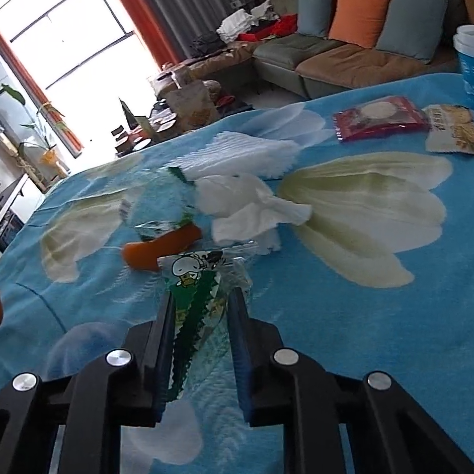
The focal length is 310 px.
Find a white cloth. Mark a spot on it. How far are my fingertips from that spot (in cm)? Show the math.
Where the fingertips would meet: at (202, 309), depth ≈ 12.9 cm
White cloth: at (245, 211), depth ≈ 19.0 cm
Ahead = object depth − fingertip depth = 19.0 − 12.9 = 6.1 cm
Right of the fingertips ≈ 2.7 cm
Down from the fingertips ≈ -4.5 cm
Total distance = √(ahead² + right² + down²) = √(6.1² + 2.7² + (-4.5)²) = 8.0 cm
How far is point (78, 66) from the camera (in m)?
3.27
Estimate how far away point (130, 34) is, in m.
3.18
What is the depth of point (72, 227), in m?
0.35
